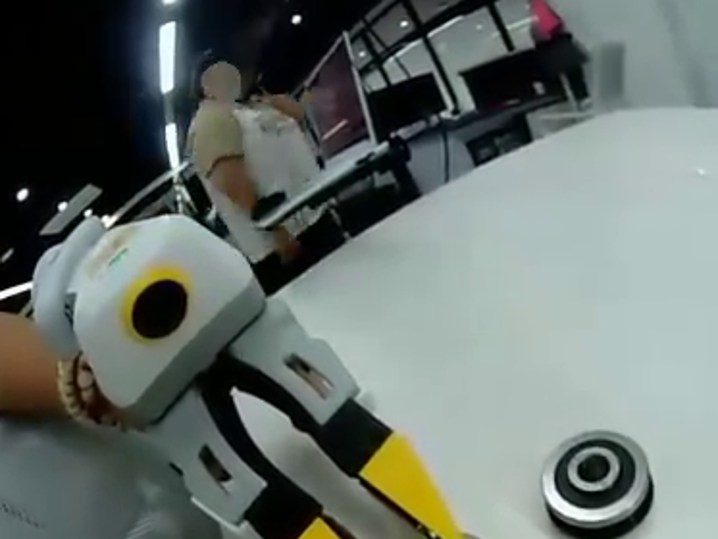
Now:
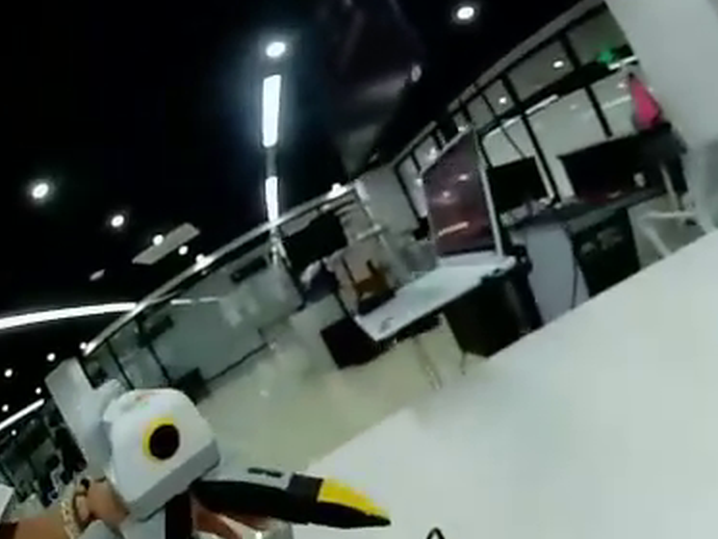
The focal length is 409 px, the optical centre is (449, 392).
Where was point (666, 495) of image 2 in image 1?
[504, 279]
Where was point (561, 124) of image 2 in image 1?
[463, 43]
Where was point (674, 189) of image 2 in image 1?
[574, 95]
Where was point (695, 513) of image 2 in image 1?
[529, 285]
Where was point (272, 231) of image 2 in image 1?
[175, 179]
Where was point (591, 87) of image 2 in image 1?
[495, 6]
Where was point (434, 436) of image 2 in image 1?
[314, 290]
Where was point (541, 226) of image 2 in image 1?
[438, 135]
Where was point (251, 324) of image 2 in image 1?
hidden
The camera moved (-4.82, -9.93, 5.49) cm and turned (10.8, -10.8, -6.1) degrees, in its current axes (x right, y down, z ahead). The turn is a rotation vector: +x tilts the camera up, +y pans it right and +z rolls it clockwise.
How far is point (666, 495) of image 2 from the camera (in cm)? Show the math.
Match in image 1: (504, 279)
Lens distortion: too large to triangulate
Depth by eye ~ 26.4 cm
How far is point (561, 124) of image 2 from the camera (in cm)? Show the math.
Match in image 1: (463, 43)
Lens distortion: too large to triangulate
Depth by eye ~ 305.5 cm
